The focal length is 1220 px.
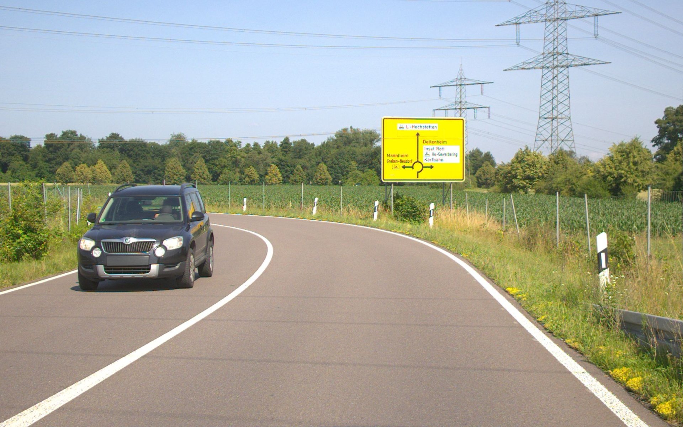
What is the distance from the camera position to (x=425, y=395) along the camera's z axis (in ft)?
29.7

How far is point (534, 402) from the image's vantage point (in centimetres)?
869

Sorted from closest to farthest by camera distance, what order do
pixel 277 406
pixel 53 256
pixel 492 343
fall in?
pixel 277 406 < pixel 492 343 < pixel 53 256

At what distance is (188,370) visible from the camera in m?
10.3

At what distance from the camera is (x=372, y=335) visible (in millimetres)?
12729

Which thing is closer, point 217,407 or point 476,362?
point 217,407

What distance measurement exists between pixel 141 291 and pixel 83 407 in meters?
10.2

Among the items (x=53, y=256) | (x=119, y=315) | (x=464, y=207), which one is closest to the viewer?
(x=119, y=315)

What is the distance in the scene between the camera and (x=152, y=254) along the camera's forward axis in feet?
63.9

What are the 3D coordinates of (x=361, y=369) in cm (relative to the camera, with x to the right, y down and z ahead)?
(19, 134, 1032)

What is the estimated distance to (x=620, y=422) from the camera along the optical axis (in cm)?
804

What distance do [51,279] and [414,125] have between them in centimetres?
2966

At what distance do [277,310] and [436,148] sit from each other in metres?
35.0

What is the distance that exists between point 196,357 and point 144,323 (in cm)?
300

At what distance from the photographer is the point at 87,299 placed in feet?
57.2

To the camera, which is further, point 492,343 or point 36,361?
point 492,343

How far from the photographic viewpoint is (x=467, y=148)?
50.1m

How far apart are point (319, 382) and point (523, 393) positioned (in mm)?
1646

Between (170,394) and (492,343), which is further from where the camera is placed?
(492,343)

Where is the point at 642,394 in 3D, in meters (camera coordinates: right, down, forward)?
(2.31, 1.40, 9.27)

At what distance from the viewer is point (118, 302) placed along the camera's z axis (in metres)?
16.7

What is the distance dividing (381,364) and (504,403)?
7.22 feet

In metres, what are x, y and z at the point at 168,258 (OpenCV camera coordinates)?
(-2.71, 0.78, 19.33)
